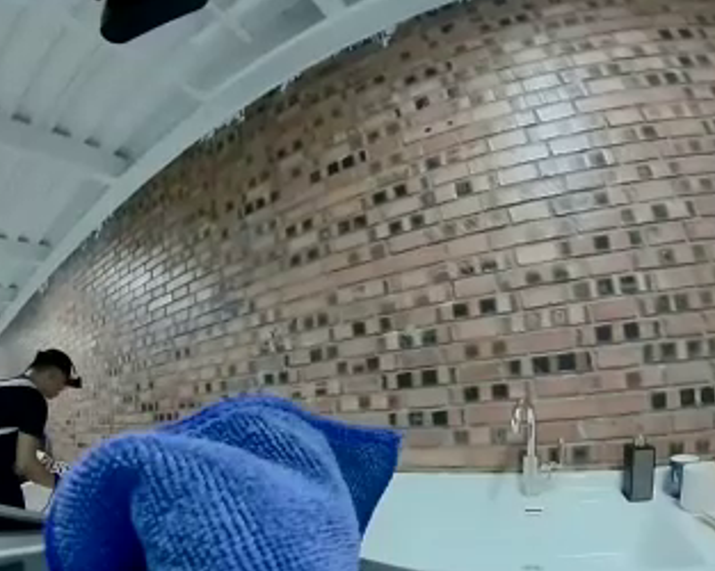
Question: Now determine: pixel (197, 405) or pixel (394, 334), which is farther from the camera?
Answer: Pixel (197, 405).

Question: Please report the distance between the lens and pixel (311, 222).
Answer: 1.27 metres.

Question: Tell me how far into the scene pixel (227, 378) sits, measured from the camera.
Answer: 1.33 metres.

